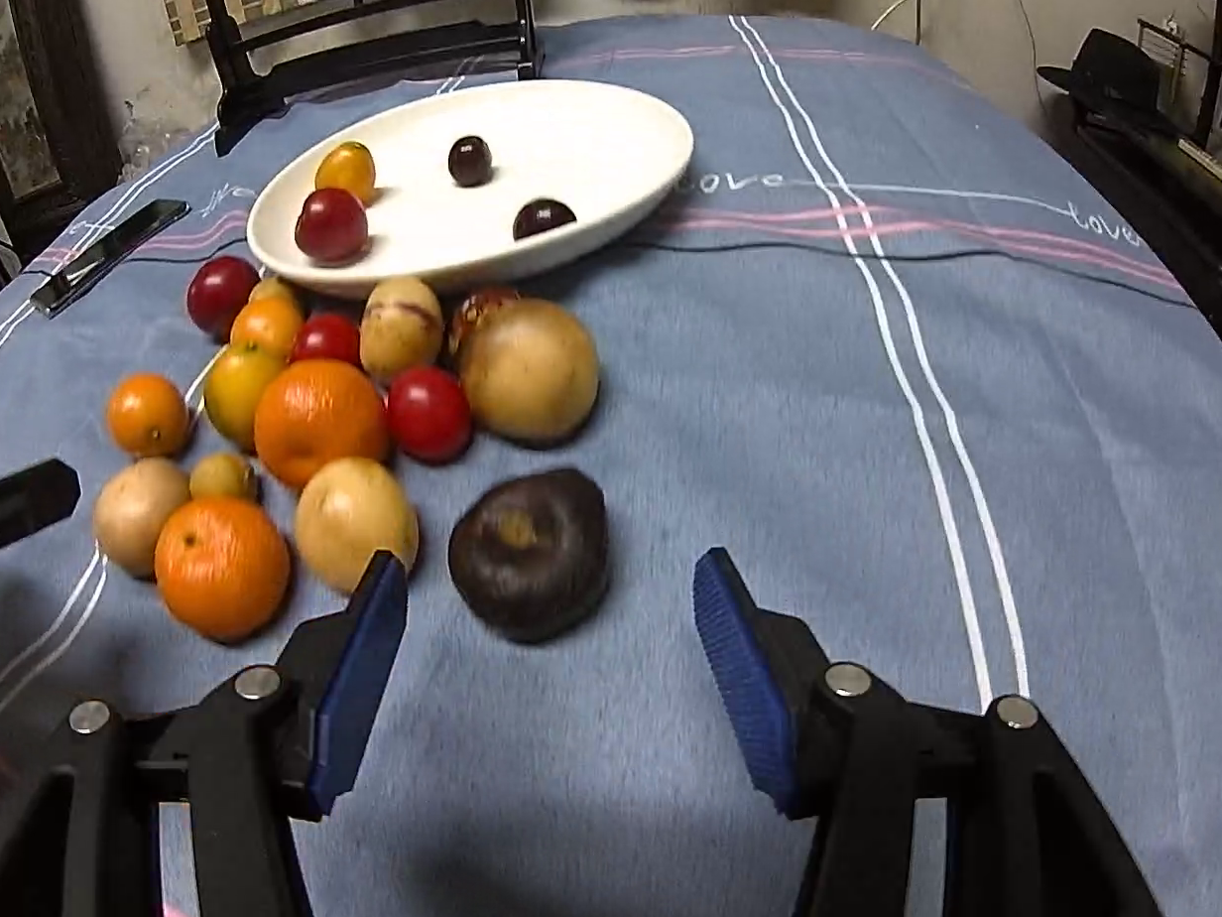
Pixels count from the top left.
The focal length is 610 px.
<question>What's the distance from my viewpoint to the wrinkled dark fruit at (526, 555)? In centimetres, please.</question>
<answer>14.8</answer>
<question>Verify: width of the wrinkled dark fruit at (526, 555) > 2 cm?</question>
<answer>Yes</answer>
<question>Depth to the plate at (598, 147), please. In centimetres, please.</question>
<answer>35.1</answer>
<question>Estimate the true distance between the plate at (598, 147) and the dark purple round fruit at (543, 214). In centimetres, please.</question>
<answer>12.6</answer>
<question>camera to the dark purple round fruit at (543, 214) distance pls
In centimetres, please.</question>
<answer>25.6</answer>
